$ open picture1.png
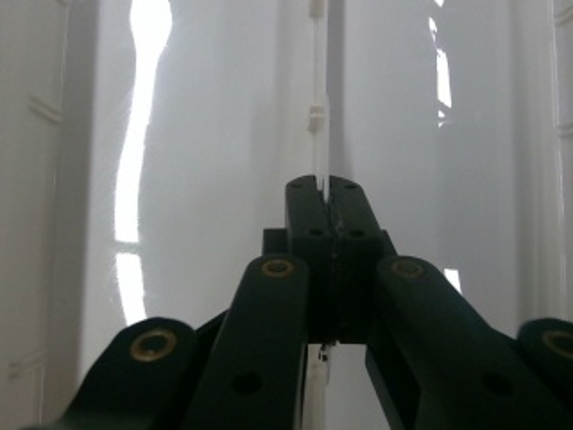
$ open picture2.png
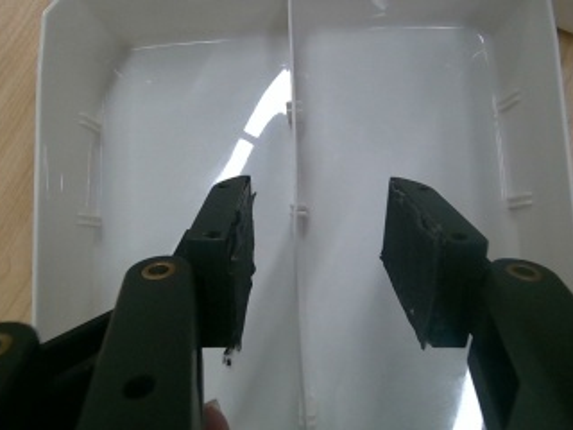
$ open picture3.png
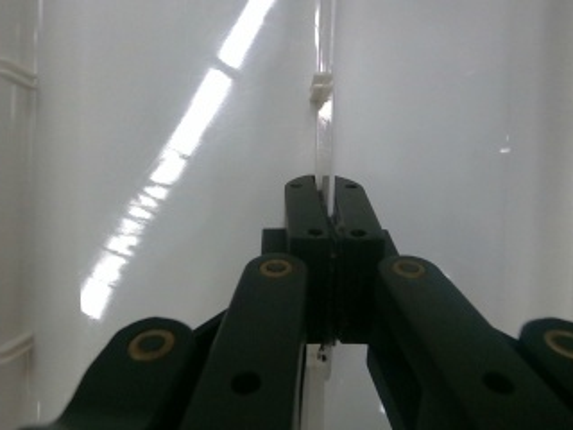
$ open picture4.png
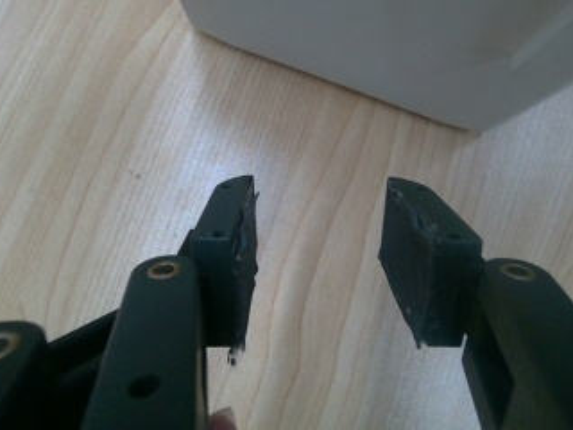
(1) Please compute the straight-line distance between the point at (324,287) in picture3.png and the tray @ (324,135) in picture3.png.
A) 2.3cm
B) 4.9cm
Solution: B
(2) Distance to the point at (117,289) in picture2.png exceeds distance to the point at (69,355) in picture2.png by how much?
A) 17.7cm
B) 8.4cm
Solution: B
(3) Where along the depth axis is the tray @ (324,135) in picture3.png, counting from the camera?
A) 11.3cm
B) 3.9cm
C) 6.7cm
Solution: A
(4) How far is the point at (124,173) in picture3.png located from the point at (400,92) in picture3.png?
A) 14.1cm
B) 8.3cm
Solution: B
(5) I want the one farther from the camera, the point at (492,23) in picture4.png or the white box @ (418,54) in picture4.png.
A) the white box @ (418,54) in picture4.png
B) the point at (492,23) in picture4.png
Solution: A
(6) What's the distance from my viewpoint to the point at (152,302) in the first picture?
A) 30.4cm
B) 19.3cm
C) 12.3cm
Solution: B
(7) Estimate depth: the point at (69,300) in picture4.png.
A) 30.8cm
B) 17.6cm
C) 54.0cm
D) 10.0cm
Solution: B
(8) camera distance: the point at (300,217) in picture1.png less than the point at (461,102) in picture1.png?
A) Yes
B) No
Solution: A
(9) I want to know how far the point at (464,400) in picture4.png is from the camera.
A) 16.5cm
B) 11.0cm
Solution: A
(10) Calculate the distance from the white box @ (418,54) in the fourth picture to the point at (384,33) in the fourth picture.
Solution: 1.4cm
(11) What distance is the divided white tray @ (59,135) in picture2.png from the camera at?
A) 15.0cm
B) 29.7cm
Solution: A
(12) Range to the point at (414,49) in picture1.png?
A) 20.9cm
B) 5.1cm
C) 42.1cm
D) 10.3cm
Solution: A
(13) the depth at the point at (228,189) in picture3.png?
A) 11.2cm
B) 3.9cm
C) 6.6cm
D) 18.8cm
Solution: A
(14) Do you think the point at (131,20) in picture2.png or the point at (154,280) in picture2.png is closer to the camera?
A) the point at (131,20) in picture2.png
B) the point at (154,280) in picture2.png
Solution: B
